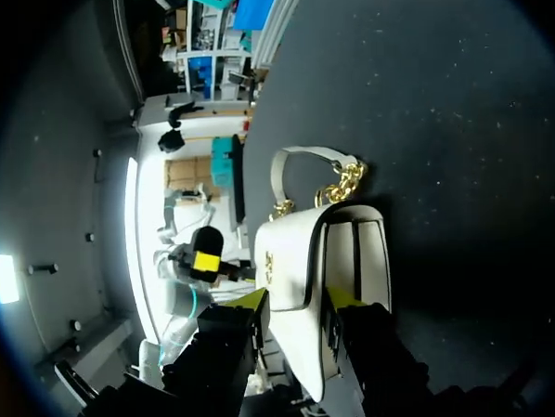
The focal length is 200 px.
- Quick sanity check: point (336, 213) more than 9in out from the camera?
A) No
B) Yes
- A
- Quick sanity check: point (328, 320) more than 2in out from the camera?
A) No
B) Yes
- B
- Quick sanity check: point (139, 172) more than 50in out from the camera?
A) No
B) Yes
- B
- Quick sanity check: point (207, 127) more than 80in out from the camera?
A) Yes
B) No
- A
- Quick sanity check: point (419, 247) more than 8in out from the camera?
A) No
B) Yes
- A
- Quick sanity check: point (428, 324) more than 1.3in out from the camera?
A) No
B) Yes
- B
